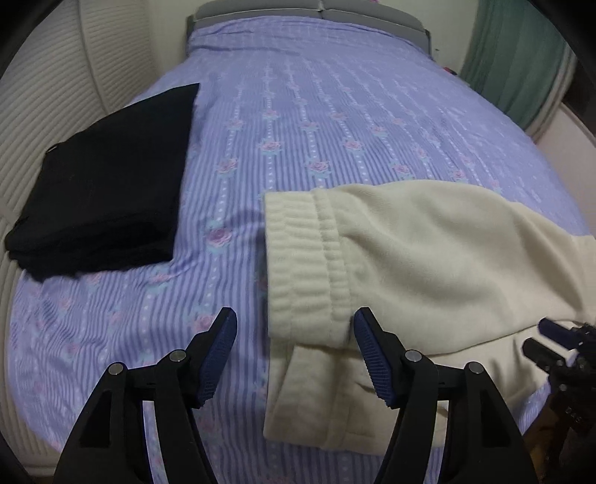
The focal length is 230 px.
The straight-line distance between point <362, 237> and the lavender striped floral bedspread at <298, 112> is 0.265 meters.
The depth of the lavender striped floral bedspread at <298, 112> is 0.304 meters.
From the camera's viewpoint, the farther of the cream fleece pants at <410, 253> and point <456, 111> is point <456, 111>.
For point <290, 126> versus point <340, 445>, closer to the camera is point <340, 445>.
